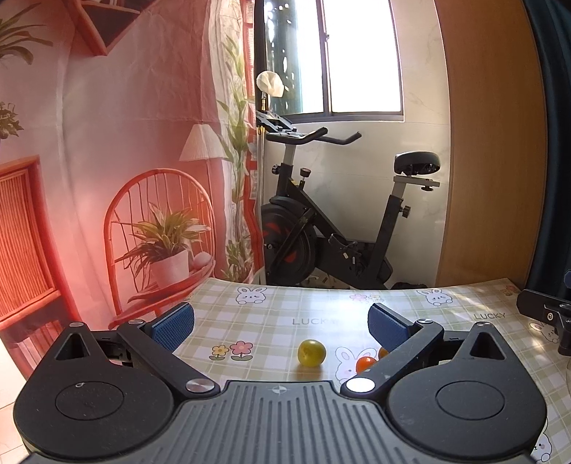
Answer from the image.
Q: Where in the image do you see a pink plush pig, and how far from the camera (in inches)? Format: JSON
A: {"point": null, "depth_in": null}
